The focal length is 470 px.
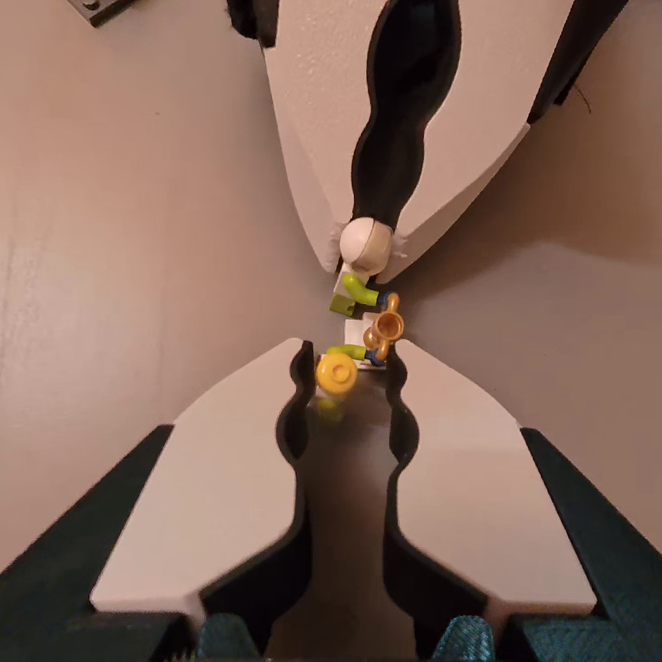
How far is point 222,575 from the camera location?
6.3cm

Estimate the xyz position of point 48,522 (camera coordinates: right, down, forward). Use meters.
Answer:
(-0.079, 0.055, 0.131)

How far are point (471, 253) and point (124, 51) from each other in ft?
0.438

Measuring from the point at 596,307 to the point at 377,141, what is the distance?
0.100 metres

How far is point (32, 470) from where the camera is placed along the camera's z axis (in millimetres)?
134

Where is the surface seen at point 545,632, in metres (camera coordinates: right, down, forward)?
(0.028, 0.039, 0.054)

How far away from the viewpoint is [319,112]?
116 mm

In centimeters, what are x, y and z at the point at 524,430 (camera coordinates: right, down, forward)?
(3.9, 2.0, 9.0)

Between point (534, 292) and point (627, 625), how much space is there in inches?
5.10

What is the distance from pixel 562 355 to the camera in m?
0.164

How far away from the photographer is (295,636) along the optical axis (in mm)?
132

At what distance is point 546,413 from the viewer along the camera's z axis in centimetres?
15.8

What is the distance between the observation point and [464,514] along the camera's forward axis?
0.071m

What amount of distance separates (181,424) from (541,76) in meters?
0.113

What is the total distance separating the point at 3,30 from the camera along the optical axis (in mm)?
163

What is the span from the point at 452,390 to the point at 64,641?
0.081 meters

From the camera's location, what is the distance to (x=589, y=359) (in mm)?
165
